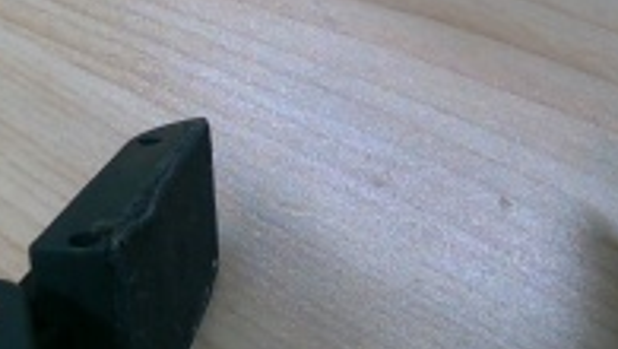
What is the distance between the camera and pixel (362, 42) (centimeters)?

12 cm

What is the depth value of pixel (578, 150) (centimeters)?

11 cm

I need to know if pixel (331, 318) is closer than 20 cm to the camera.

yep

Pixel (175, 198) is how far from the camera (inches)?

3 in

